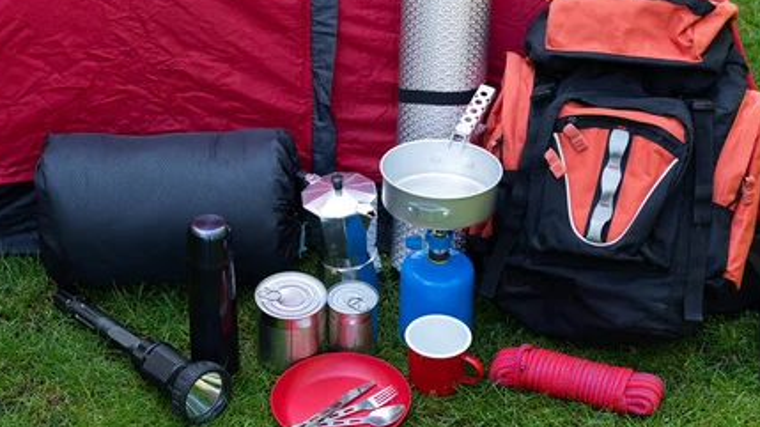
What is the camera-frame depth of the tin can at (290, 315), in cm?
251.8
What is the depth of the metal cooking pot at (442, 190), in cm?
265.6
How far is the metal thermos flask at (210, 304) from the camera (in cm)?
235.2
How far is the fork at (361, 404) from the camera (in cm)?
237.7
